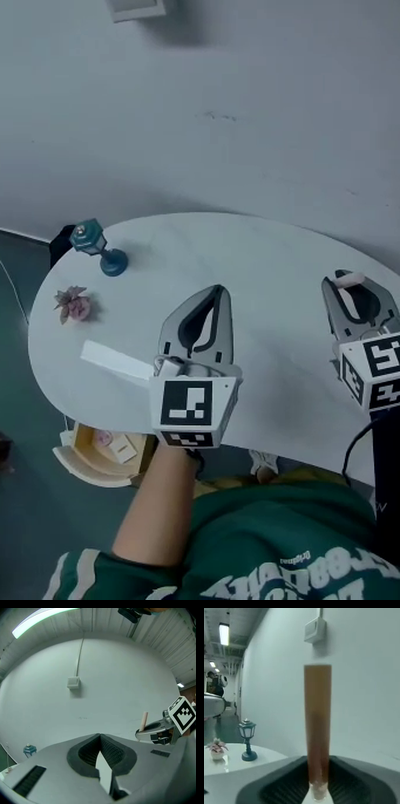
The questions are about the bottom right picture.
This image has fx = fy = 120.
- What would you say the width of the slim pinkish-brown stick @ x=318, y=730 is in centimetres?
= 1.6
